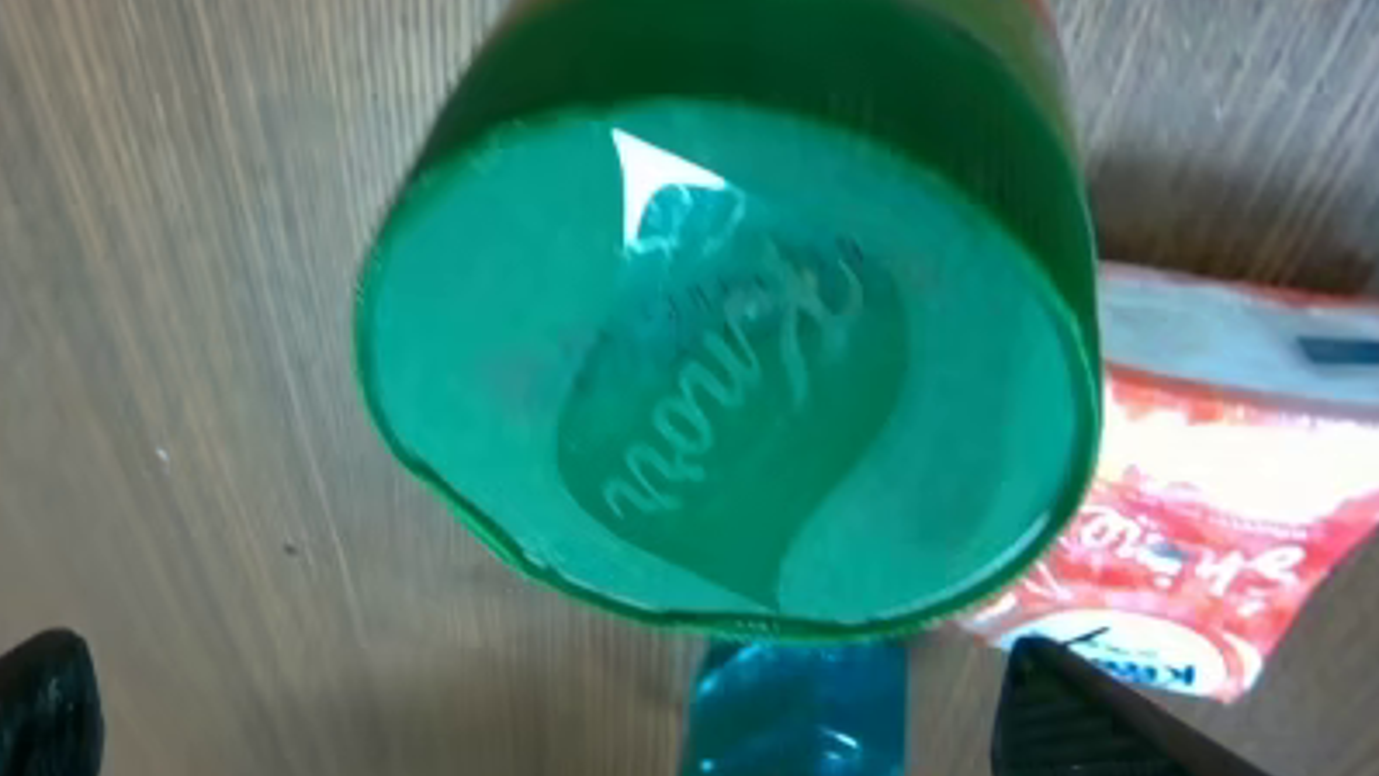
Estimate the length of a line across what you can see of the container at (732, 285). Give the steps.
Physical span ≈ 5.6 cm
Edge pixels: (393, 207), (1086, 207)
Span in pixels = 1086 - 393 = 693 px
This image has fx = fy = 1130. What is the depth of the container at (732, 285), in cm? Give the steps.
Distance = focal length * physical span / span in pixels = 1130 * 5.6 / 693 = 9.1 cm
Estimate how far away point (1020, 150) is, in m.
0.086
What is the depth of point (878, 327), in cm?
8.6
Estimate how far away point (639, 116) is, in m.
0.081
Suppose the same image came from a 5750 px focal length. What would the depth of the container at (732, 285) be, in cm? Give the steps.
Distance = focal length * physical span / span in pixels = 5750 * 5.6 / 693 = 46.5 cm
